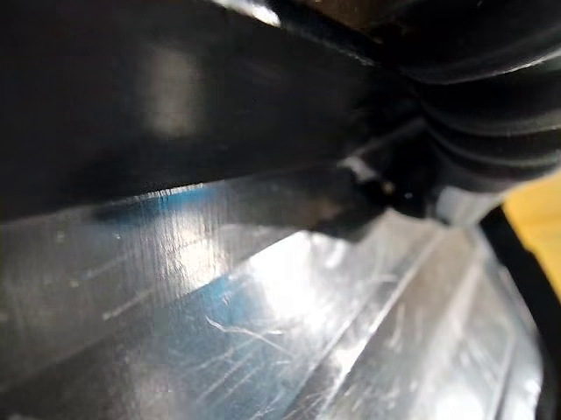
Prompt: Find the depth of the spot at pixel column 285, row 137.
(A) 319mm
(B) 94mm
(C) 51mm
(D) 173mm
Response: B

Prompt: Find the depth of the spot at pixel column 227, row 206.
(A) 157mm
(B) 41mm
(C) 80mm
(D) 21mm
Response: C

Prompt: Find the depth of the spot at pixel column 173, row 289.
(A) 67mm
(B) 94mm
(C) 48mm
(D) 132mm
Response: A

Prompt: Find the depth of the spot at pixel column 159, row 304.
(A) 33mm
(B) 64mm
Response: B

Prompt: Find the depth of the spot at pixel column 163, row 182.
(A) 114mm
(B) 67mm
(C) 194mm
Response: B

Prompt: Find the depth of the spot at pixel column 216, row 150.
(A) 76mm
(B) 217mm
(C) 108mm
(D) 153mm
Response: A

